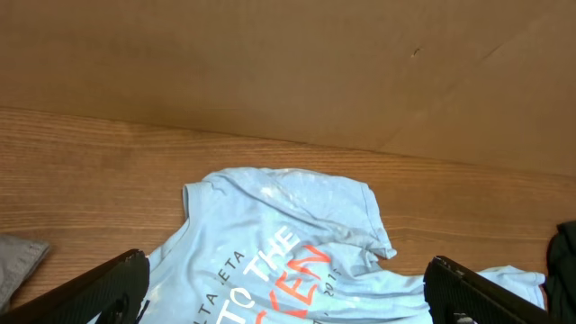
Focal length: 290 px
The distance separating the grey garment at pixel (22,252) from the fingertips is 32.0 centimeters.
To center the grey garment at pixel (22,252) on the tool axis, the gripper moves 25.7 centimeters left and 12.8 centimeters down.
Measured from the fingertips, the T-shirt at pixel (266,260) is 32.9 centimeters away.
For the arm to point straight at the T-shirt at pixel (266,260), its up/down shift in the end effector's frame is 22.9 centimeters down.
